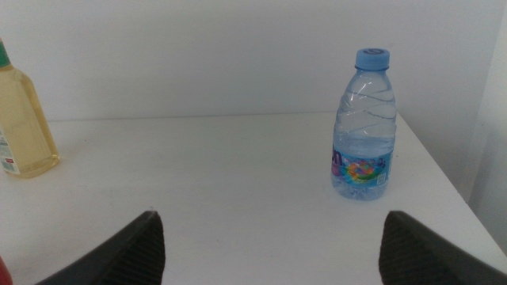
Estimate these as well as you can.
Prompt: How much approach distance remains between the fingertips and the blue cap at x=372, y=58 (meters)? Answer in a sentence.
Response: The along-axis distance from the fingertips to the blue cap at x=372, y=58 works out to 0.24 meters.

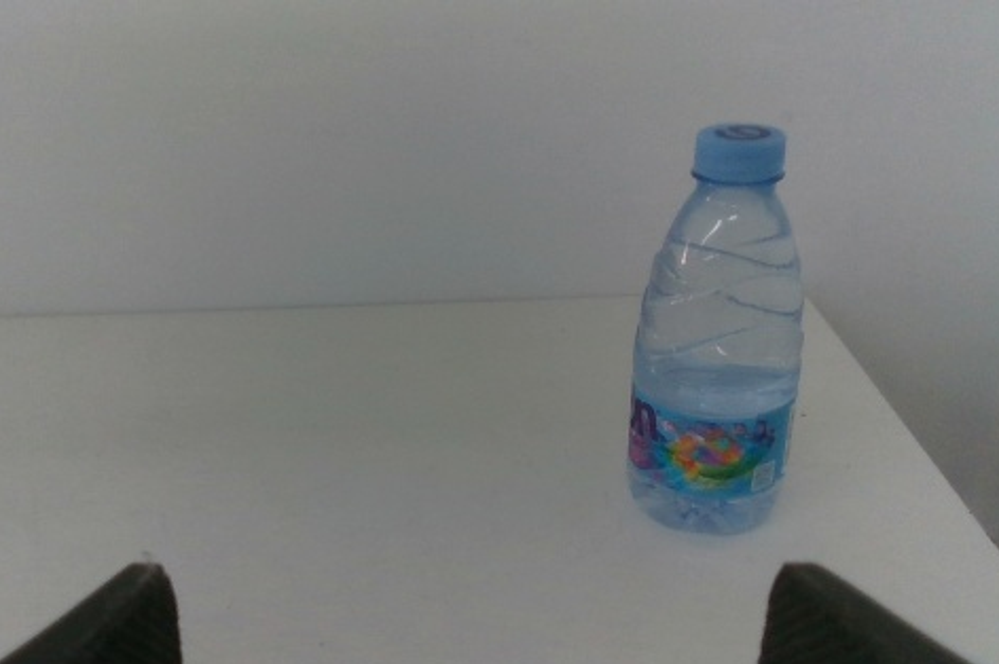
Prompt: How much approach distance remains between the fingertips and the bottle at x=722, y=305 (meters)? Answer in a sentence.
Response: The along-axis distance from the fingertips to the bottle at x=722, y=305 works out to 0.24 meters.

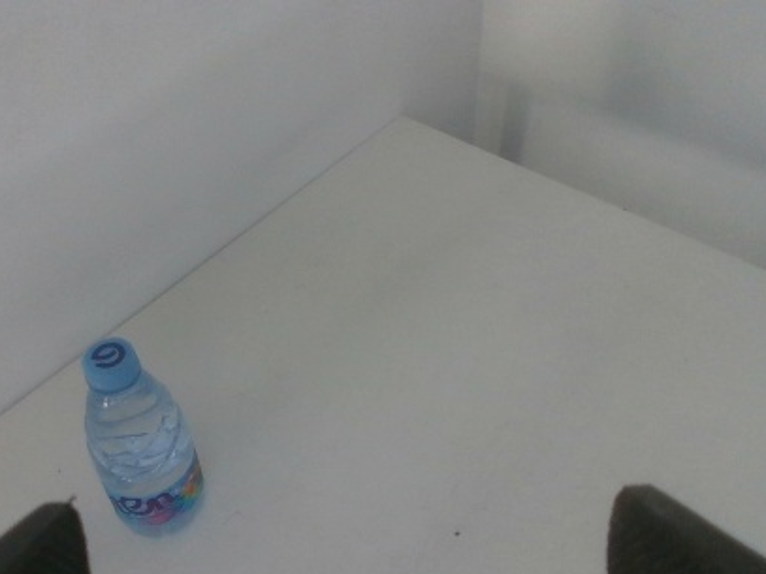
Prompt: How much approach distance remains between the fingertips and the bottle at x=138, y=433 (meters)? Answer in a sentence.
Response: The along-axis distance from the fingertips to the bottle at x=138, y=433 works out to 0.37 meters.

